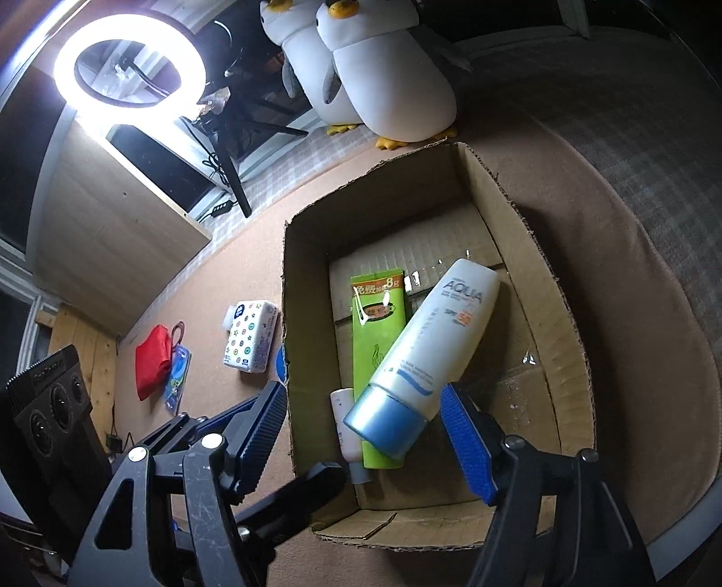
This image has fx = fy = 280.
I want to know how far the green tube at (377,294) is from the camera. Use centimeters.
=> Approximately 22.6 cm
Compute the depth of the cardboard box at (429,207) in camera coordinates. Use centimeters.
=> Approximately 24.0 cm
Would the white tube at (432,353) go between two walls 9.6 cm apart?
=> Yes
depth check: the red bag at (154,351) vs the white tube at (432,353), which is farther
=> The red bag
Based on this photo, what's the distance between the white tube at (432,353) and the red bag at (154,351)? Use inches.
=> Approximately 18.5 in
